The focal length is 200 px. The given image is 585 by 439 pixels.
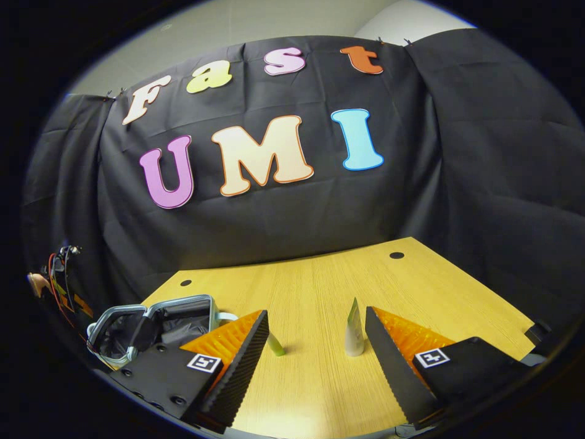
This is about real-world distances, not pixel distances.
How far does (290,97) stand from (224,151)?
407 millimetres

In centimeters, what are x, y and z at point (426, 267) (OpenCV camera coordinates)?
(45.5, 18.5, 54.5)

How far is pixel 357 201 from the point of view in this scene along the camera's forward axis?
80.3 cm

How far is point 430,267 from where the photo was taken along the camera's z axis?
53.3cm

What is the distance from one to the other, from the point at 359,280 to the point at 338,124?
2.365ft

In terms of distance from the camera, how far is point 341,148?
775 millimetres

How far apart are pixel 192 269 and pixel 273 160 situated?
28.29 inches

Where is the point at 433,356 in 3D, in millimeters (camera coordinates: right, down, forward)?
(65, 75, 54)

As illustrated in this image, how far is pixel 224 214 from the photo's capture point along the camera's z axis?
805 millimetres

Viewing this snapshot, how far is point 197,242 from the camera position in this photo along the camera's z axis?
0.839 metres

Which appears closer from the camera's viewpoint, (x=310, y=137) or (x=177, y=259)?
(x=310, y=137)

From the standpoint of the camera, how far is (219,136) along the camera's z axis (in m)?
0.752

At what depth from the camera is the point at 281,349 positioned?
329 mm

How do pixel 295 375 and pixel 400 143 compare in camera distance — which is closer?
pixel 295 375

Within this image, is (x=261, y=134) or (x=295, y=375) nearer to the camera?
(x=295, y=375)

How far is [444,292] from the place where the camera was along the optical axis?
389mm

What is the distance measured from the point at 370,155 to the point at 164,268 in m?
1.204

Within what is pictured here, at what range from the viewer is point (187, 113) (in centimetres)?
72.5

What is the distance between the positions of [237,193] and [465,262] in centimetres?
115.9

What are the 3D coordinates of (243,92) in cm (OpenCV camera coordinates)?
(-25.1, -67.9, 73.2)

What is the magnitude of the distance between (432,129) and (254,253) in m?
1.160
